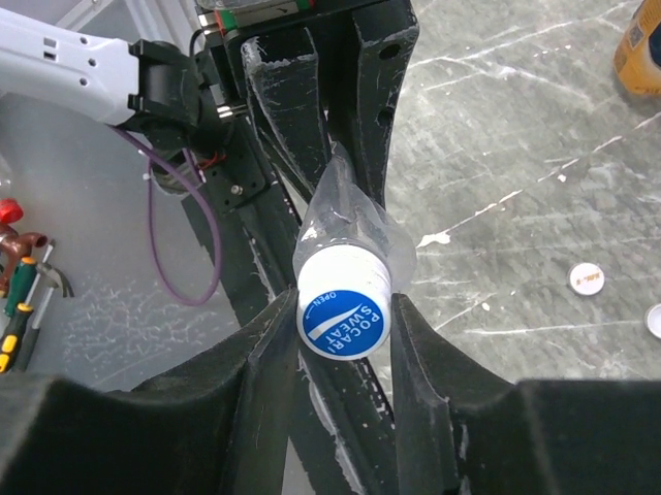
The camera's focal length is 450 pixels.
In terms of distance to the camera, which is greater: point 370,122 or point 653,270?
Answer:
point 653,270
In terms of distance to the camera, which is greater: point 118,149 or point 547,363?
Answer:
point 118,149
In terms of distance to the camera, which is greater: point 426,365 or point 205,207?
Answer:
point 205,207
